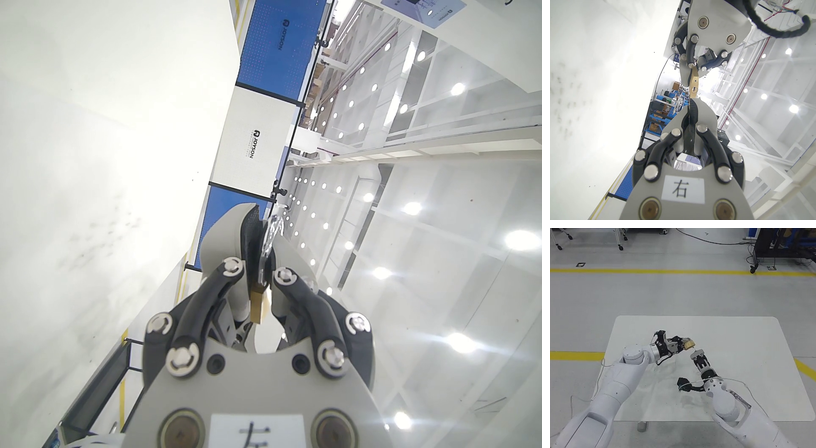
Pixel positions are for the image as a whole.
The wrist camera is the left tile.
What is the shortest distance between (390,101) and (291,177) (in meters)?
5.473

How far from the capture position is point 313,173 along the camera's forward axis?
10708 mm

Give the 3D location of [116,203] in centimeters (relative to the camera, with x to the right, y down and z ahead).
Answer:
(-15.9, -2.3, 21.4)

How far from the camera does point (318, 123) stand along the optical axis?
35.060ft

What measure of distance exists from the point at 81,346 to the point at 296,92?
11.282ft

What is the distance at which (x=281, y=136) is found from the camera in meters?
3.088

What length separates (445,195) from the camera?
6.187m

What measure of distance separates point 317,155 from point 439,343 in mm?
8873

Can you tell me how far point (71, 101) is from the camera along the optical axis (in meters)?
0.126

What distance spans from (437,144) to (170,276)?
7817 millimetres

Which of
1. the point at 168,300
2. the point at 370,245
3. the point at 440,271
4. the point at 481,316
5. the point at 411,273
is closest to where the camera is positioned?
the point at 168,300

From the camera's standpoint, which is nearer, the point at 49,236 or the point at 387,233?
the point at 49,236

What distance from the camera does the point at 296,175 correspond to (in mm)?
11146

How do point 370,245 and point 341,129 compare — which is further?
point 341,129

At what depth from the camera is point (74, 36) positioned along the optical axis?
0.109 meters

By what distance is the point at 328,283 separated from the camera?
31.282 feet

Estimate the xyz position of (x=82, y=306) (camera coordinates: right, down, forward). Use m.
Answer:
(-0.195, 0.088, 0.205)

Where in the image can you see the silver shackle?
(272,230)
